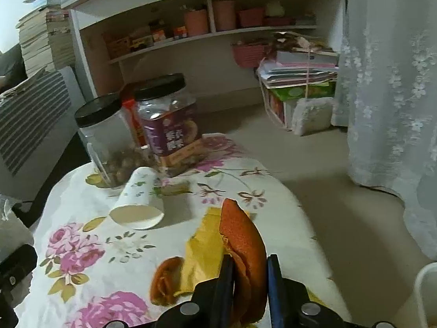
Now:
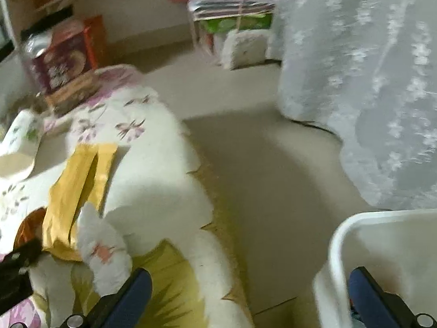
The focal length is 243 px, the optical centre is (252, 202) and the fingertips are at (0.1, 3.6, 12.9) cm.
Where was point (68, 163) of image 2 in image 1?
[203, 222]
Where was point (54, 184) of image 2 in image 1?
[191, 239]
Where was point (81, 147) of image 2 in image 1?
[213, 209]
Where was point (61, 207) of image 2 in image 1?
[205, 259]
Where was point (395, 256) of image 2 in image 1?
out of view
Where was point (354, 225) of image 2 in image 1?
[428, 272]
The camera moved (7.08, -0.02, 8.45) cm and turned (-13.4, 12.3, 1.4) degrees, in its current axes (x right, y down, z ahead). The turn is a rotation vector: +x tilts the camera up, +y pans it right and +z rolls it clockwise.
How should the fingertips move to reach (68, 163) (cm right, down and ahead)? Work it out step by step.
Match in image 1: (203, 222)
Lens distortion: too large to triangulate
Depth ≈ 20.7 cm
Right of the camera ≈ -20.0 cm
Down from the camera ≈ -4.3 cm
Offset = (right, down, depth) - fingertips = (-20.0, -4.3, 20.7) - (0.1, 3.6, 12.9) = (-20.1, -7.9, 7.8) cm
Between the fingers? no
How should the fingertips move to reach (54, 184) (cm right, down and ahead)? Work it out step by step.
Match in image 1: (191, 239)
Lens distortion: too large to triangulate
Depth ≈ 19.2 cm
Right of the camera ≈ -20.7 cm
Down from the camera ≈ -1.9 cm
Offset = (right, down, depth) - fingertips = (-20.7, -1.9, 19.2) - (0.1, 3.6, 12.9) = (-20.8, -5.5, 6.3) cm
Between the fingers? no
